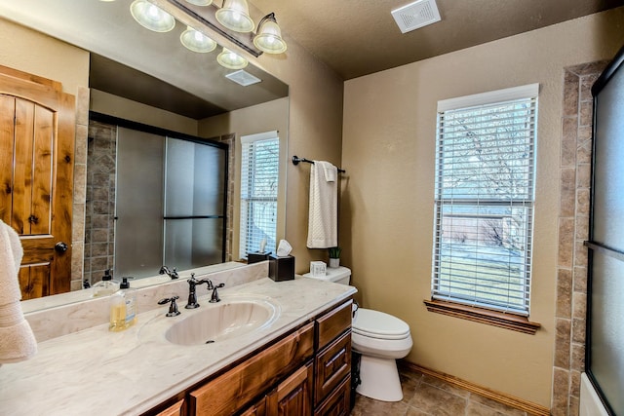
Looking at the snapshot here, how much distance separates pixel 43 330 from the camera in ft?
3.03

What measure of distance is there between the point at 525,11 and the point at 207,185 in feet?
6.81

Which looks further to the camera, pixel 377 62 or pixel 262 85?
pixel 377 62

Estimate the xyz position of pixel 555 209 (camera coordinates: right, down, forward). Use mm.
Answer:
(1492, 12, 1730)

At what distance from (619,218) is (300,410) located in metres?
1.64

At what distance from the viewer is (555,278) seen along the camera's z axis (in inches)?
68.1

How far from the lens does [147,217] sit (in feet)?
4.09

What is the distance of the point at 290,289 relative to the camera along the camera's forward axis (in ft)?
5.12

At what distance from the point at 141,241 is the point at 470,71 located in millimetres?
2318

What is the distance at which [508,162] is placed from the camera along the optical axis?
1.87 meters

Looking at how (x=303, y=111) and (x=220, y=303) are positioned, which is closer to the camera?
(x=220, y=303)

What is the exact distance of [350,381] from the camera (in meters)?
1.67

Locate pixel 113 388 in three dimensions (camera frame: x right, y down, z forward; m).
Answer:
(-0.49, 0.44, 0.69)

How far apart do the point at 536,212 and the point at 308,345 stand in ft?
5.37

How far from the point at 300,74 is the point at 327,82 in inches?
14.1

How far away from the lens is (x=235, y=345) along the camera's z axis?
92 centimetres

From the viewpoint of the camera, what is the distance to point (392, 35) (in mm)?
1893

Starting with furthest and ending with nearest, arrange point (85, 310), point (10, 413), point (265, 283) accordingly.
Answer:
point (265, 283), point (85, 310), point (10, 413)

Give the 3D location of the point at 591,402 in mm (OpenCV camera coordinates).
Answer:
(1406, 981, 1420)

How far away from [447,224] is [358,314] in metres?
0.93

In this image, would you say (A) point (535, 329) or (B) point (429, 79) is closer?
(A) point (535, 329)

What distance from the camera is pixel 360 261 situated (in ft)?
8.05

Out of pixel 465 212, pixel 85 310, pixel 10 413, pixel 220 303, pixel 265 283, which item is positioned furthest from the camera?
pixel 465 212
